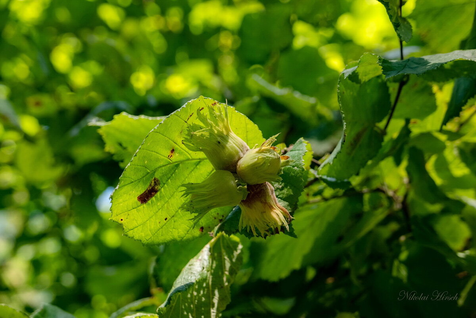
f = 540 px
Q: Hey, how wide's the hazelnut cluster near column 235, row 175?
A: The estimated width of the hazelnut cluster near column 235, row 175 is 5.1 centimetres.
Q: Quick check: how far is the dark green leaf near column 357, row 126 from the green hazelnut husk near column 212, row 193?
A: Going straight from the dark green leaf near column 357, row 126 to the green hazelnut husk near column 212, row 193 covers 10.9 centimetres.
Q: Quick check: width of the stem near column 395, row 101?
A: The breadth of the stem near column 395, row 101 is about 0.2 centimetres.
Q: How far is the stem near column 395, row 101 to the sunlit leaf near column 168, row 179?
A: The real-world distance between the stem near column 395, row 101 and the sunlit leaf near column 168, row 179 is approximately 14.3 centimetres.
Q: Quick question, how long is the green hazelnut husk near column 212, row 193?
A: The real-world length of the green hazelnut husk near column 212, row 193 comes to approximately 3.1 centimetres.
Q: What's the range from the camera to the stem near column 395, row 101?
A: As far as I can tell, the stem near column 395, row 101 is 31.7 centimetres from the camera.
